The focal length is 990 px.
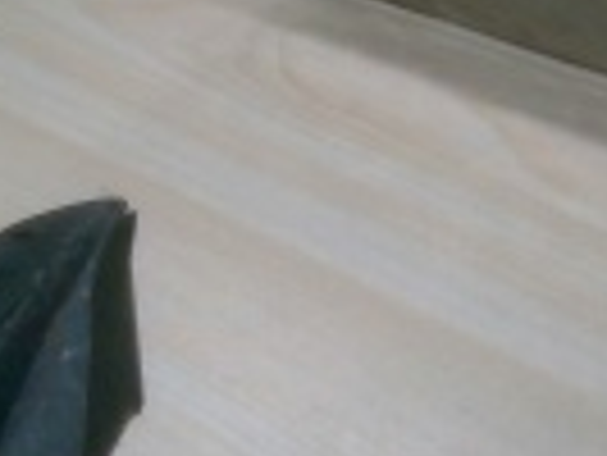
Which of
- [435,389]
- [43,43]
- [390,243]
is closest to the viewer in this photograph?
[435,389]

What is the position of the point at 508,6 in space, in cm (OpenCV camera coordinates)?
(6.0, -6.4, 28.1)

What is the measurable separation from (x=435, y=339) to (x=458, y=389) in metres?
0.01

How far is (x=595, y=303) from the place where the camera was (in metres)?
0.22

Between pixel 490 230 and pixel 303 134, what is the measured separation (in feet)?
0.23

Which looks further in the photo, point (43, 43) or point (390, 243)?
point (43, 43)

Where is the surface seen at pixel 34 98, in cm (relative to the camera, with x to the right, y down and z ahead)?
(-8.8, -4.3, 33.8)

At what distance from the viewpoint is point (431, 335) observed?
0.23 meters

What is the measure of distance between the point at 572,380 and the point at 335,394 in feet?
0.17

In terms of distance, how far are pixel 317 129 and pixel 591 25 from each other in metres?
0.08

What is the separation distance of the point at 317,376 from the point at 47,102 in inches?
6.10

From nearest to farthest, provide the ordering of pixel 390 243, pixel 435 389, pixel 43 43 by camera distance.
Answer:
pixel 435 389 → pixel 390 243 → pixel 43 43

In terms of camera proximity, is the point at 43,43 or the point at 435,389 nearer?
the point at 435,389

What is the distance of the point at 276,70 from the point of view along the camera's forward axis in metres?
0.32

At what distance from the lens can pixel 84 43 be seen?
0.35 metres

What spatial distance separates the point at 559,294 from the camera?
227 mm

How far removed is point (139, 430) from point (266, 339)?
3.5 cm

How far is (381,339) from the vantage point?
23.2cm

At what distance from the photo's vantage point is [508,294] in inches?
9.10

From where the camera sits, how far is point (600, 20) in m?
0.26

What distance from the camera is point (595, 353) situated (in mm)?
214

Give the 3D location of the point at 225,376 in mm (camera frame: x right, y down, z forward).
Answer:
(-17, 34, 236)
